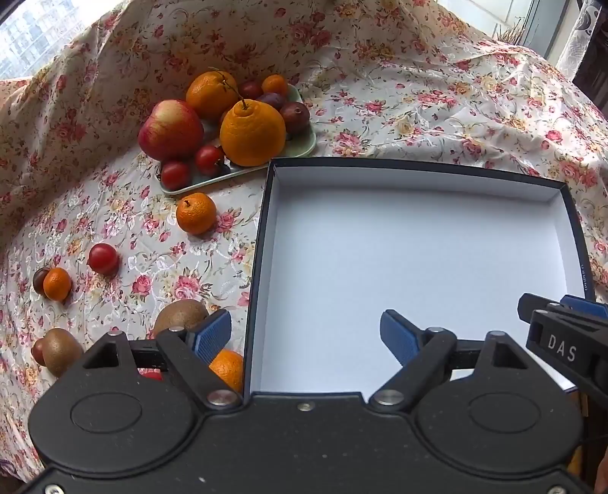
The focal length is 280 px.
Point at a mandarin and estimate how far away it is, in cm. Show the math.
Position in the image: (196, 212)
Endpoints: (188, 194), (204, 234)
Size in pixels = √((204 − 188)² + (234 − 194)²) = 43 px
Actual size ≈ 4.1 cm
Depth = focal length × actual size / size in pixels = 280 × 4.1 / 43 = 26.7 cm
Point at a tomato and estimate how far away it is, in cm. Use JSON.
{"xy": [103, 258], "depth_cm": 24.7}
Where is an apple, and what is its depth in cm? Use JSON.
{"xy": [171, 129], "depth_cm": 25.4}
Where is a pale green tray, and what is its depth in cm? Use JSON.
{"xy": [300, 148], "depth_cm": 29.7}
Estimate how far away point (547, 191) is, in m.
0.23
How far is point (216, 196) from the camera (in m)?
0.29
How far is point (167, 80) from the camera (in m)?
0.29
